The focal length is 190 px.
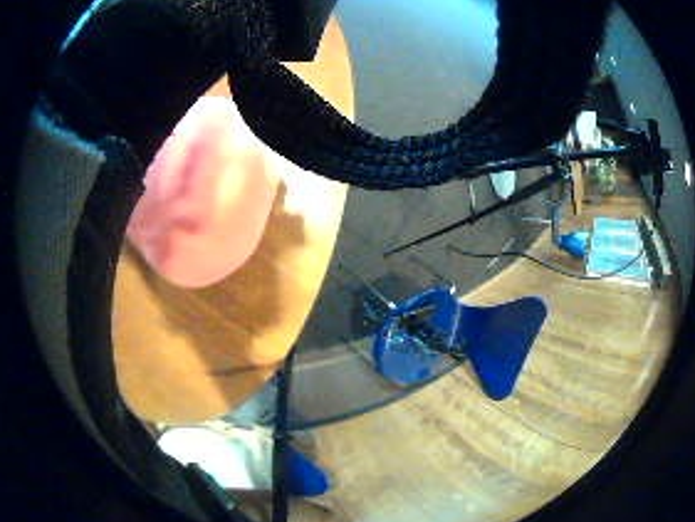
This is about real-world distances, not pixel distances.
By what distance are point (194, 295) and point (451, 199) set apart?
1.202 meters

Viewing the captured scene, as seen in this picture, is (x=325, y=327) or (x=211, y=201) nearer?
(x=211, y=201)

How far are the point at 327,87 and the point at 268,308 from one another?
0.232 m

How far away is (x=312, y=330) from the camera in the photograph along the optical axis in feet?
3.263

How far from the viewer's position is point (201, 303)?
0.158 meters

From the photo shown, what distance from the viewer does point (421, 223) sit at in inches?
38.65

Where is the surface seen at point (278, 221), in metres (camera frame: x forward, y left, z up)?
(0.159, 0.062, 0.035)

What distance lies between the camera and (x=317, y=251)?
17.9cm

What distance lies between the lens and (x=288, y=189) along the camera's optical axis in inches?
6.13

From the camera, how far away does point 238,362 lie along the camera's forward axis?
17.9cm

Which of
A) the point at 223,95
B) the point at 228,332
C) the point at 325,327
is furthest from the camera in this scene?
the point at 325,327

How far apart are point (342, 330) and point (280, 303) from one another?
916 mm

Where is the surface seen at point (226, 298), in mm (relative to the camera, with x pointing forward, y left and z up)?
(160, 116, -38)

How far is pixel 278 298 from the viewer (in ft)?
0.577

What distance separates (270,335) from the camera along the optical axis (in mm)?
182

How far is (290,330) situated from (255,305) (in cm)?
4.5

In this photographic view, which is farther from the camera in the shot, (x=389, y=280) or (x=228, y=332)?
(x=389, y=280)

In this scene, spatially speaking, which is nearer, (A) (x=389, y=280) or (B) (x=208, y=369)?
(B) (x=208, y=369)

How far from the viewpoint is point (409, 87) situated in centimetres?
70.0

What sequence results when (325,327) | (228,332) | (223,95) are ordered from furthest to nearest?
(325,327) > (228,332) > (223,95)

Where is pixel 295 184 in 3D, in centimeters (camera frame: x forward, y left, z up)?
(15.7, 4.7, 6.9)

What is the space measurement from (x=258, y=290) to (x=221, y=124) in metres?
0.158

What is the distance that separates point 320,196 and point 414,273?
0.988 m
